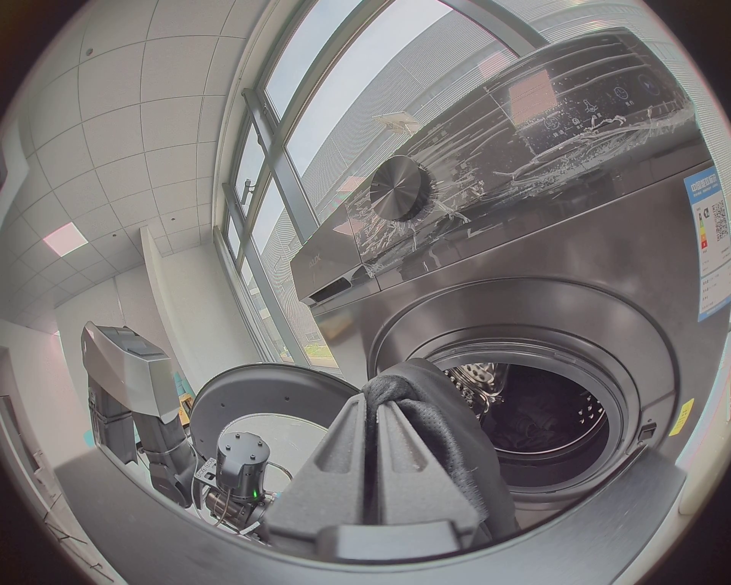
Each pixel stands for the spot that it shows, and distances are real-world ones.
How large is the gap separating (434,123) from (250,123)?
2403 millimetres

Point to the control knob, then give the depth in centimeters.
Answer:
(398, 187), 16.0 centimeters

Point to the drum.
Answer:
[547,419]

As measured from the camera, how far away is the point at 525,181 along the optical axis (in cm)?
10.0

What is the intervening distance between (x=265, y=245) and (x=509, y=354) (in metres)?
2.533

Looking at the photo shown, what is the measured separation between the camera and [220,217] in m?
2.926

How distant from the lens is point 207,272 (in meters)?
3.092

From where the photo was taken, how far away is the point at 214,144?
61.94 inches

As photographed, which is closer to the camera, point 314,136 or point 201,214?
point 314,136

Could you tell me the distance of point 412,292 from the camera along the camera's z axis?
20.9cm

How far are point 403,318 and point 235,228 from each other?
10.133ft

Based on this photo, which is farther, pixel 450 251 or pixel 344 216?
pixel 344 216

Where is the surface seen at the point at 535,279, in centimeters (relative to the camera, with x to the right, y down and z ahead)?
(13.2, -0.9, 12.5)

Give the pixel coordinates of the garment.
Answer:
(441,425)

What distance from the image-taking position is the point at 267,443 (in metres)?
0.256

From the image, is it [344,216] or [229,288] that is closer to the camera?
[344,216]

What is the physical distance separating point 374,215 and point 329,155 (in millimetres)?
1194

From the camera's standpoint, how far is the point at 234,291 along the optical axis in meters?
3.203

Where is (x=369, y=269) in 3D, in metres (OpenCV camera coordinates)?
(0.003, -0.025, 0.229)

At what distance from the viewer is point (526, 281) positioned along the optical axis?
0.427 feet
